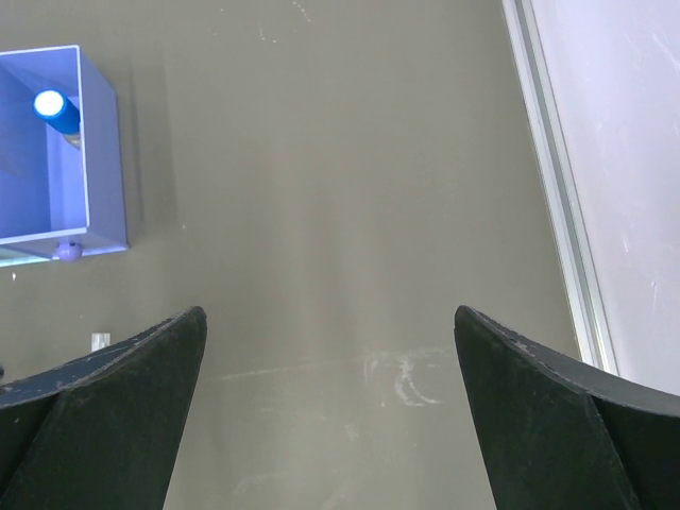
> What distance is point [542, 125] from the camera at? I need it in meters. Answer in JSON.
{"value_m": 0.43}
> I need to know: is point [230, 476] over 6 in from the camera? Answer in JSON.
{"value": true}
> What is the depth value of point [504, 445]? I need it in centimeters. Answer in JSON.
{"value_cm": 11}
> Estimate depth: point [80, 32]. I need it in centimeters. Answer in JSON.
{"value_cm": 43}
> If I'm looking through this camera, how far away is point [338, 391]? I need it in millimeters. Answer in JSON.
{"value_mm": 376}
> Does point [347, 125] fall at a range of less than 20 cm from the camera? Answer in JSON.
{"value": false}
